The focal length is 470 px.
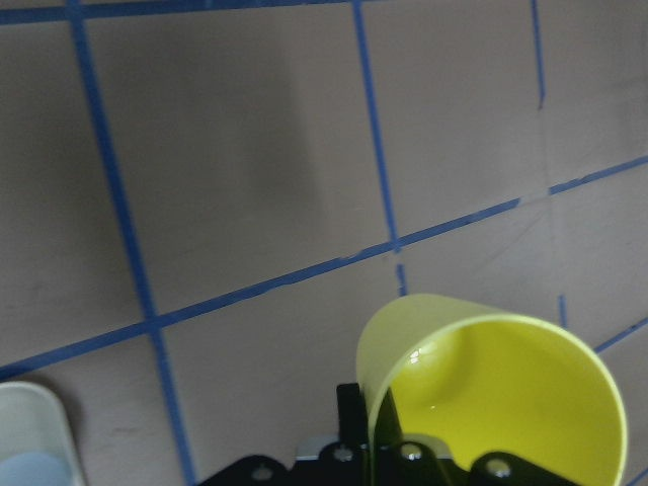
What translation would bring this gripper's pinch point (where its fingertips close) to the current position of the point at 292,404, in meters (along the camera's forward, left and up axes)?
(0.299, 0.046, -0.099)

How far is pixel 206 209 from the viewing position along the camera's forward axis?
397 millimetres

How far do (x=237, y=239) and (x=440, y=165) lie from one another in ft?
0.847

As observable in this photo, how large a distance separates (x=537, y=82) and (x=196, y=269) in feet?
1.608

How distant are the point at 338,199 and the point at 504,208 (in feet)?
0.835

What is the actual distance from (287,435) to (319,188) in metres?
0.243

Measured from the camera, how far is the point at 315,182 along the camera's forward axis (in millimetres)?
452

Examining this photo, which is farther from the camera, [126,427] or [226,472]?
[126,427]

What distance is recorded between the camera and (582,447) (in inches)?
6.14

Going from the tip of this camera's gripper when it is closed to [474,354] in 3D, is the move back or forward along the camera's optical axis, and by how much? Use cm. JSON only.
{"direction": "forward", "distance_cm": 4.2}

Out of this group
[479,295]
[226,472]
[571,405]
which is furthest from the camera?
[479,295]

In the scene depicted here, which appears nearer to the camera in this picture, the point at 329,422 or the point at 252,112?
the point at 252,112

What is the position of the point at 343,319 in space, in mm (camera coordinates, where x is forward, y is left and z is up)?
(483, -17, -77)

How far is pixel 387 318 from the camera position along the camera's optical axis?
0.623ft

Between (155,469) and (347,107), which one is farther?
(347,107)

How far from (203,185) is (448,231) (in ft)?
0.967

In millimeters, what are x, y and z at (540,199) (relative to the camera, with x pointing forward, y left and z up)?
(625, -284, 60)

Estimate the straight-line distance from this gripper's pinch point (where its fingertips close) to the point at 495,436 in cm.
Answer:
6.0

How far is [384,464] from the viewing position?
0.375 ft

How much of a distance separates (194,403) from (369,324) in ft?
0.864

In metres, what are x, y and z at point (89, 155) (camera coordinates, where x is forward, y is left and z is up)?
(0.348, 0.176, 0.066)

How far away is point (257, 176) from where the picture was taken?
0.420m

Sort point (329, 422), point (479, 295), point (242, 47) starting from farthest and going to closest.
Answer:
1. point (479, 295)
2. point (329, 422)
3. point (242, 47)

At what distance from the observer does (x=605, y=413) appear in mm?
150

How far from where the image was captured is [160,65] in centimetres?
36.9

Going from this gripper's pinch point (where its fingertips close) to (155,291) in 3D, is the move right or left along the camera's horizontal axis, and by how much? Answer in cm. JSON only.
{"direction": "left", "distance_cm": 15.1}

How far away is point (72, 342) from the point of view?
0.352m
